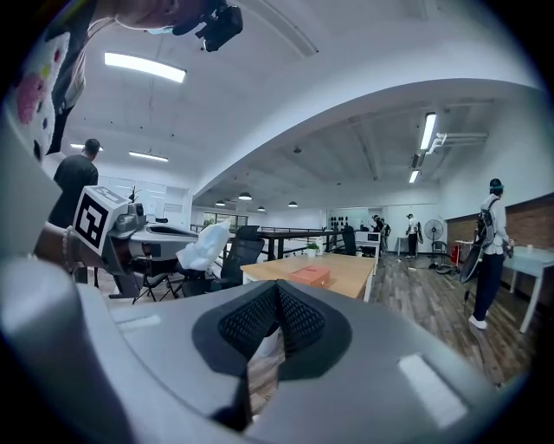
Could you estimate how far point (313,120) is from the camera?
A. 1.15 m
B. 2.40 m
A.
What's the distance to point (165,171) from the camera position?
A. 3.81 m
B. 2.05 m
A.
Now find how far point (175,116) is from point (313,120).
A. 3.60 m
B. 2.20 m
A.
